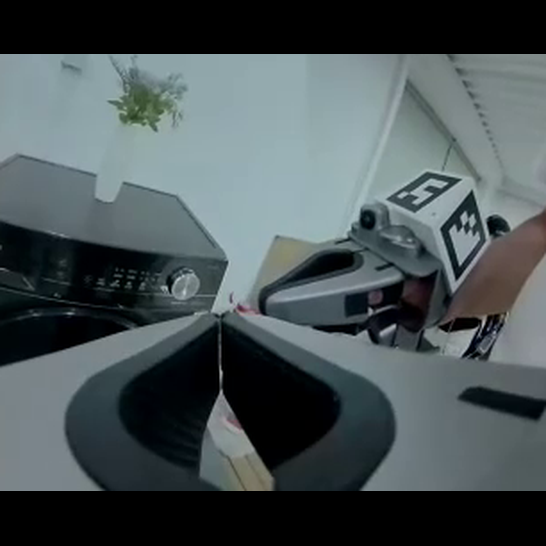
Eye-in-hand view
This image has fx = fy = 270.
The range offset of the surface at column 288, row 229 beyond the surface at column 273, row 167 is 0.31 meters.
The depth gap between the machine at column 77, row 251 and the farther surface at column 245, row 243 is 1.20 meters.
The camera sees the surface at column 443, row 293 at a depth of 0.20 meters.
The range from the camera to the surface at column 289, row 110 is 1.28 meters.
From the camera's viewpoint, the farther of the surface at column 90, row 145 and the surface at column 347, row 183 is the surface at column 347, row 183.
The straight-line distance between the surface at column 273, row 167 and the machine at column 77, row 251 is 1.21 meters.
